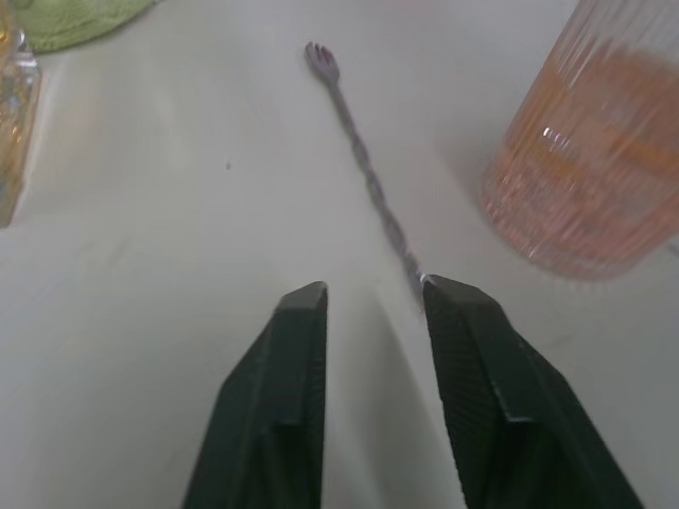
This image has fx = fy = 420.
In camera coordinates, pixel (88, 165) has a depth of 15.6 cm.
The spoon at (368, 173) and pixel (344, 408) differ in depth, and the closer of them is pixel (344, 408).
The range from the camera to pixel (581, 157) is 12.6 cm.
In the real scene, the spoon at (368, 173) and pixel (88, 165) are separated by 10.6 cm, point to point.
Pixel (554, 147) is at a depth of 13.4 cm.
